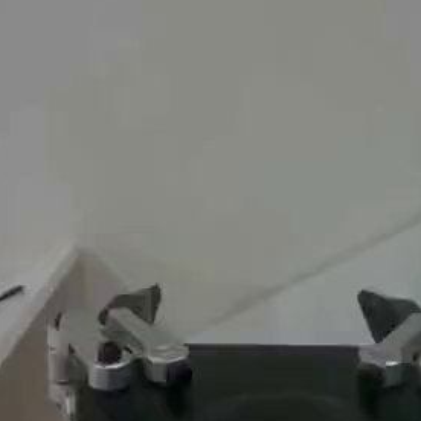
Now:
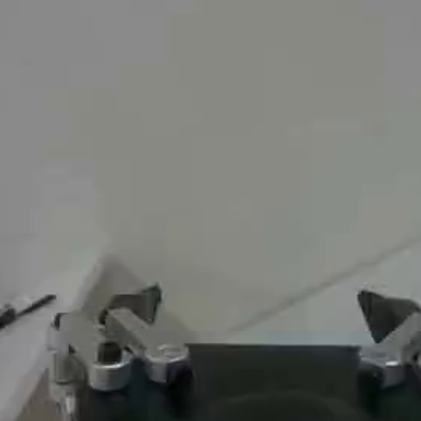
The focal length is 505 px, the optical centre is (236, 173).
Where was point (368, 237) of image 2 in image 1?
[339, 232]
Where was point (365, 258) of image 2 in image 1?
[336, 253]
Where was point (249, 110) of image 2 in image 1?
[221, 104]
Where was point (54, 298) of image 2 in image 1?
[22, 288]
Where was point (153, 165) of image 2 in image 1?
[125, 158]
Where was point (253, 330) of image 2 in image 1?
[225, 324]
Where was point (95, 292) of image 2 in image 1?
[65, 283]
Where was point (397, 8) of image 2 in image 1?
[367, 4]
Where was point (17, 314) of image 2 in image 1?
out of view
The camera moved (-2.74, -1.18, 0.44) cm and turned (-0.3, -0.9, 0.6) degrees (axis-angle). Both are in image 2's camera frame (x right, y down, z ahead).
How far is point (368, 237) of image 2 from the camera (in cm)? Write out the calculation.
Same point in image 1: (339, 232)
Lens distortion: small
Without the rotation = (339, 232) rotated by (0.3, 0.9, -0.6) degrees = (348, 228)
Shift in x = 348 - 368 = -20 px
Pixels from centre = 348 - 236 = 112 px
Depth = (focal length * move right - pixels from centre * move ahead) / shift = (505 * (-2.74) - 112 * 0.44) / (-20) = (-1383.7 - 49.28) / (-20) = -1432.98 / (-20) = 71.6 cm
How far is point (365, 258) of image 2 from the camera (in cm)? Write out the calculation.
Same point in image 1: (336, 253)
Lens distortion: small
Without the rotation = (336, 253) rotated by (0.3, 0.9, -0.6) degrees = (345, 249)
Shift in x = 345 - 365 = -20 px
Pixels from centre = 345 - 236 = 109 px
Depth = (focal length * move right - pixels from centre * move ahead) / shift = (505 * (-2.74) - 109 * 0.44) / (-20) = (-1383.7 - 47.96) / (-20) = -1431.66 / (-20) = 71.6 cm
